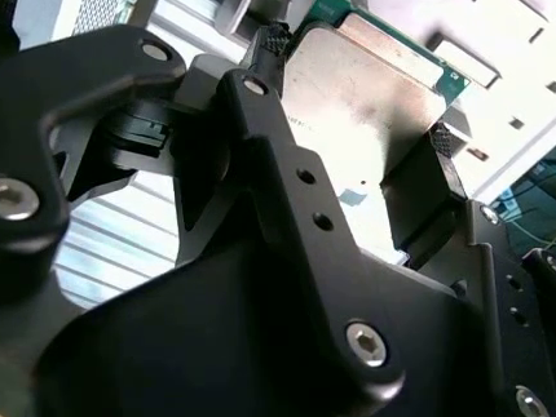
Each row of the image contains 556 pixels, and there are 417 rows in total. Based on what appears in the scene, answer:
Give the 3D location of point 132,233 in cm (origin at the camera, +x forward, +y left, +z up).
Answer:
(53.3, 14.8, -2.5)

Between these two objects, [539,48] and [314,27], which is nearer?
[314,27]

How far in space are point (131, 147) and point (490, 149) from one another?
1.277ft

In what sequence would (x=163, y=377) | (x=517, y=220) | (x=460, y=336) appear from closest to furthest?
1. (x=163, y=377)
2. (x=460, y=336)
3. (x=517, y=220)

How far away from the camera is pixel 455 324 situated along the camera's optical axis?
9.4 cm

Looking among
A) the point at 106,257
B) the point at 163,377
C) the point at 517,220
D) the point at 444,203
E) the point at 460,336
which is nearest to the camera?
the point at 163,377

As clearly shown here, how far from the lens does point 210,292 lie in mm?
75

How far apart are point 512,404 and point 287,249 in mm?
41

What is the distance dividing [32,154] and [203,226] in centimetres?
4.1

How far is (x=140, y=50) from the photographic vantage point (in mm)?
106

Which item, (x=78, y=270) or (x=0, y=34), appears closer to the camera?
(x=0, y=34)

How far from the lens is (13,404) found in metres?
0.065

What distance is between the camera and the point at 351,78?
0.467 feet

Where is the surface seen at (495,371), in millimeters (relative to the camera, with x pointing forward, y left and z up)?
(79, -35, -26)

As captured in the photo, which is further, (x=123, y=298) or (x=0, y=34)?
(x=0, y=34)

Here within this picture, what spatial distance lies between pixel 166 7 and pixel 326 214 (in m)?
0.338

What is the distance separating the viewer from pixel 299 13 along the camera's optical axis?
1.193 feet

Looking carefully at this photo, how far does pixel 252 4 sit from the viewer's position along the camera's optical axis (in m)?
0.354

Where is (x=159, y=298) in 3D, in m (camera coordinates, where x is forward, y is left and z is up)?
(0.070, 0.016, -0.012)

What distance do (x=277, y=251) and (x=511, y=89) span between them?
0.375 m

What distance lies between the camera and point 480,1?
0.338 metres

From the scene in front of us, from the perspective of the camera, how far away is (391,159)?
15.6 cm

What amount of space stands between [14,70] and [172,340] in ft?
0.168
